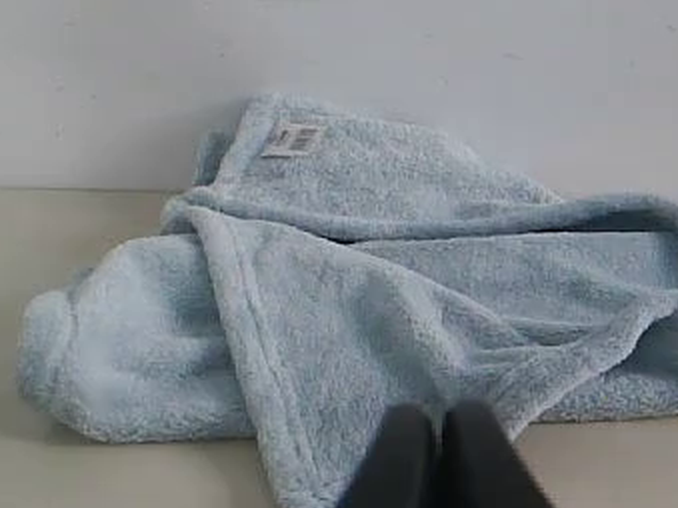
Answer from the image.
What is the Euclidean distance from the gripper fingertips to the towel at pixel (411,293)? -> 391 mm
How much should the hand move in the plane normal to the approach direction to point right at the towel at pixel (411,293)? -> 13 mm to the left / 146 mm down
